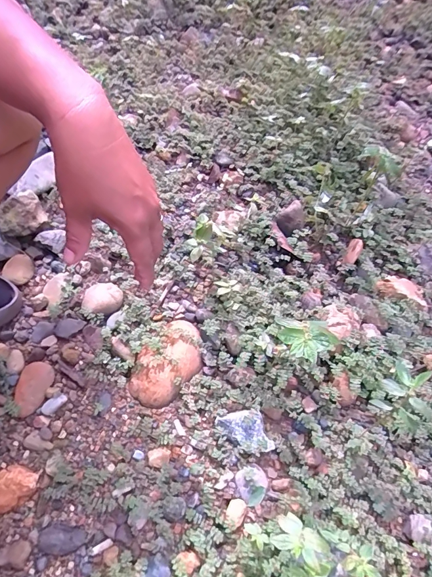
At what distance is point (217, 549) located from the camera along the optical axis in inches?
16.41

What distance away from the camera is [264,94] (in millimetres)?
802

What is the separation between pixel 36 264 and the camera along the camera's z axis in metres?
0.616

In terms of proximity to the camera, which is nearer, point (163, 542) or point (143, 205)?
point (143, 205)

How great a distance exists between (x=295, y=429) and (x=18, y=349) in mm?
409

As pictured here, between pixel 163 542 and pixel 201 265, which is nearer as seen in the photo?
pixel 163 542

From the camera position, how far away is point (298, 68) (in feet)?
2.805

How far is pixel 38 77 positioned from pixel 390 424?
546 mm

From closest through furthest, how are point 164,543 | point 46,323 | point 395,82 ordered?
point 164,543 < point 46,323 < point 395,82

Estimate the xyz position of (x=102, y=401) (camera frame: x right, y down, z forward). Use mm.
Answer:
(-156, 156, 504)

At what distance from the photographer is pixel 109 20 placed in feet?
3.260

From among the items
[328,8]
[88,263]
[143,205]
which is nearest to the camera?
[143,205]

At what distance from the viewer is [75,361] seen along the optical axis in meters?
0.527

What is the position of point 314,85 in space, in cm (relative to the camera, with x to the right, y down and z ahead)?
(22.5, -46.1, 83.2)

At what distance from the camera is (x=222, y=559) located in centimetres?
41.0

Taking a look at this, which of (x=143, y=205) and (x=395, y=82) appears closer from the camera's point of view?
(x=143, y=205)

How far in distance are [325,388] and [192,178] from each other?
467mm

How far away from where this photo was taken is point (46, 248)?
613 mm

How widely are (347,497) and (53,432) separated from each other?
1.252 ft

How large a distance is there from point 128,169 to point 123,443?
35.7 cm

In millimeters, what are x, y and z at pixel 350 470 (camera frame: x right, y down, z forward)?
(172, 231, 467)

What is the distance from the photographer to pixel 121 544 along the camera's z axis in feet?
1.355

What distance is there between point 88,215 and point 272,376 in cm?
34.0
